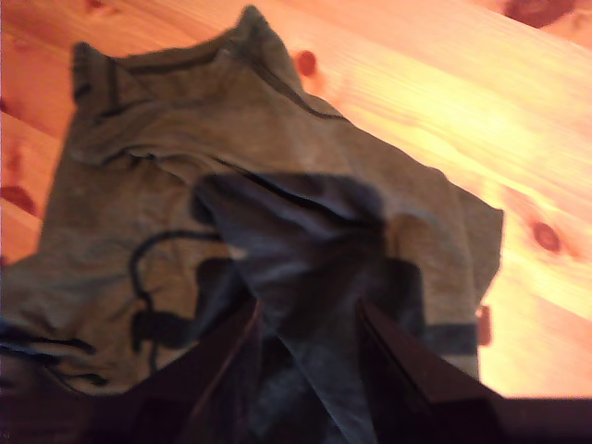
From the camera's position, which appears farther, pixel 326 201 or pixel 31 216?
pixel 31 216

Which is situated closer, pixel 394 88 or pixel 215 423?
pixel 215 423

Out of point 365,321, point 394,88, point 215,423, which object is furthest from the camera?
point 394,88

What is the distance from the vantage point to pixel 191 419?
73 millimetres

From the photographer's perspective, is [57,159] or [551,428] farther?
[57,159]

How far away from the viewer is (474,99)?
0.795 ft

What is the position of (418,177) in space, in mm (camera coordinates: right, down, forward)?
(61, -24, 221)

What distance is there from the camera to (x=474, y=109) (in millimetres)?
241

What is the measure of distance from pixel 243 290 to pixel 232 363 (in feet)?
0.41

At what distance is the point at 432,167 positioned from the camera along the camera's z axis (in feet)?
0.76

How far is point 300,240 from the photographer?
0.719 feet

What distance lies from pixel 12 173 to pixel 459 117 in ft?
0.89

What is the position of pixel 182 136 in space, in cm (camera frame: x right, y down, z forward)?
(-6.7, -4.8, 23.8)

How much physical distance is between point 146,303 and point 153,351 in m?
0.03

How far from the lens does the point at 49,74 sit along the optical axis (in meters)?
0.27

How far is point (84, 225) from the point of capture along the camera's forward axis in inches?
9.25

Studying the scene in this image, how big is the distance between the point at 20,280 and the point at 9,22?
176 millimetres

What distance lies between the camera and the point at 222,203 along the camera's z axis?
0.22m

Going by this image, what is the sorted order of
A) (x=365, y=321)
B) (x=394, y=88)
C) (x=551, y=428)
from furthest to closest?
(x=394, y=88)
(x=365, y=321)
(x=551, y=428)

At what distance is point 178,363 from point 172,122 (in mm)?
182

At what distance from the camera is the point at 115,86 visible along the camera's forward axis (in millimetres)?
261

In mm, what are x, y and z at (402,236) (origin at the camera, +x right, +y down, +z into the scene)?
(51, 7, 213)

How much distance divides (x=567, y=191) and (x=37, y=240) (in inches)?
11.86
